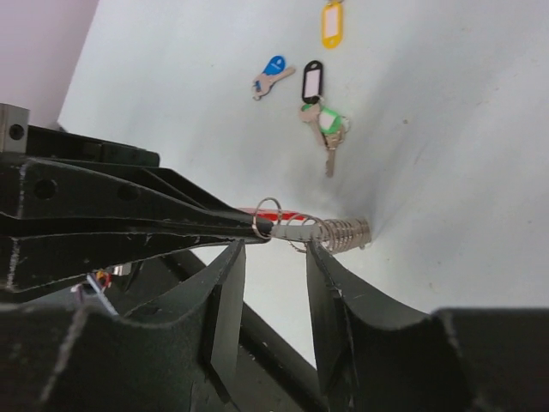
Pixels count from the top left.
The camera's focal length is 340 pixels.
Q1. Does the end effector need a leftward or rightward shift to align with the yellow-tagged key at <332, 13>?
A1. right

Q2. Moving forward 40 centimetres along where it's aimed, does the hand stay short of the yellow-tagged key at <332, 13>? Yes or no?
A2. no

